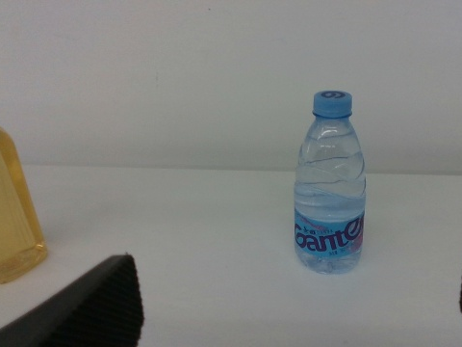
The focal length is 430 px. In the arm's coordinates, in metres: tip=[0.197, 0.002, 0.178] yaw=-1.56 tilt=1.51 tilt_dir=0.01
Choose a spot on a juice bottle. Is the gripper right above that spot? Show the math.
Juice bottle: at (1, 208)
Where the gripper would land: below the picture
Gap right in the picture ≈ -0.251 m
Gap up in the picture ≈ 0.237 m
Picture right, in the arm's axes = (cos(yaw), sin(yaw)) = (cos(-1.56), sin(-1.56)) = (0.011, -1.000)
Picture up, in the arm's axes = (-sin(yaw), cos(yaw)) = (1.000, 0.011)
Move = gap right × picture right + gap up × picture up = -0.251 × (0.011, -1.000) + 0.237 × (1.000, 0.011) = (0.234, 0.254) m
Target = tip + move = (0.197, 0.002) + (0.234, 0.254) = (0.431, 0.256) m
Length of the move = √(0.234² + 0.254²) = 0.345 m
Lined up (within 0.02 m)? 0.345 ≥ 0.02, so no
